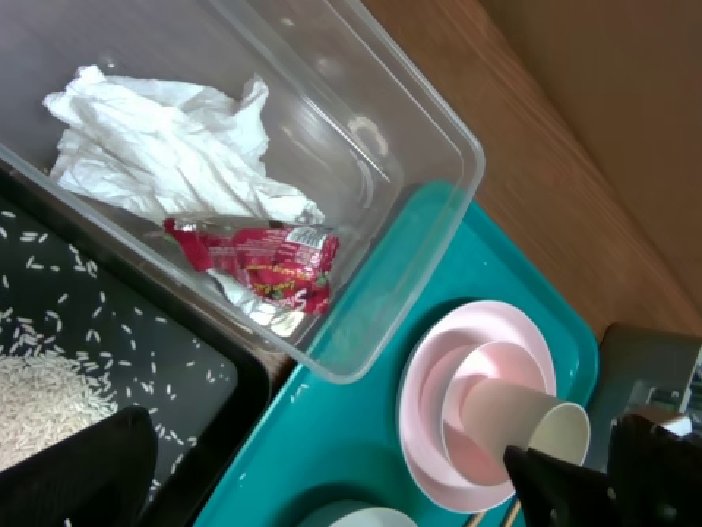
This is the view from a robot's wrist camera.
- the white tissue at pixel column 164, row 141 distance along gripper axis: 205 mm
- hand-frame displacement to the teal plastic serving tray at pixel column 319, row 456: left by 49 mm, down by 218 mm, forward by 190 mm
- forward reach from fingertips to the white cup: 206 mm
- gripper line-up move for the white tissue at pixel column 164, row 141: left by 127 mm, up by 16 mm
- fingertip-to-white cup lateral offset: right by 101 mm
